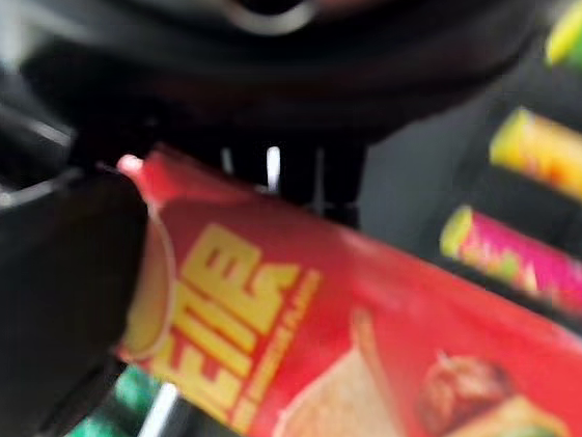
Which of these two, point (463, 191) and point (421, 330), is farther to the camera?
point (463, 191)

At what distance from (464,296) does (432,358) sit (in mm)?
16

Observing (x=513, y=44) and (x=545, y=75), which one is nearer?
(x=513, y=44)

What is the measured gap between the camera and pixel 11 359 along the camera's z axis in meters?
0.059

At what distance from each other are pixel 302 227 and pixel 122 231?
0.137ft

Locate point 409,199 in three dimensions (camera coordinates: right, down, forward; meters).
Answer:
(0.224, -0.036, 0.601)

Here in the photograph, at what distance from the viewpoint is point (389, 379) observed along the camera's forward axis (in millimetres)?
70

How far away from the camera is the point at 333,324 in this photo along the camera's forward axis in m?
0.073

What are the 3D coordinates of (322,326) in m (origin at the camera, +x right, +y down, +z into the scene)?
(0.007, 0.025, 0.074)

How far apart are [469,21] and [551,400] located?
75mm

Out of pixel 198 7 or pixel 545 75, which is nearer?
pixel 198 7

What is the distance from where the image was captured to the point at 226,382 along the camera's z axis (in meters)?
0.076

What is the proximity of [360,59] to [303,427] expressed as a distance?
0.077m

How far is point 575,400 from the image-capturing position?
0.213 feet

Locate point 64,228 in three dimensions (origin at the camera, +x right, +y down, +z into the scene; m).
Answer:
(-0.043, 0.002, 0.059)

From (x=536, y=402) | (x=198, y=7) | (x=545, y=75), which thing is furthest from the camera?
(x=545, y=75)

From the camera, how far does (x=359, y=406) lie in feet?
0.232

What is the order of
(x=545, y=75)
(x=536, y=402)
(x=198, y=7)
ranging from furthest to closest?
(x=545, y=75)
(x=536, y=402)
(x=198, y=7)

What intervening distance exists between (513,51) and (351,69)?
1.16 inches

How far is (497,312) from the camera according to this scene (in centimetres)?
7.3

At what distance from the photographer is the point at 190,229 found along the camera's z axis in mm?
78

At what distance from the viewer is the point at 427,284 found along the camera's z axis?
7.5cm

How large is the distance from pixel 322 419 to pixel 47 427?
0.213 feet
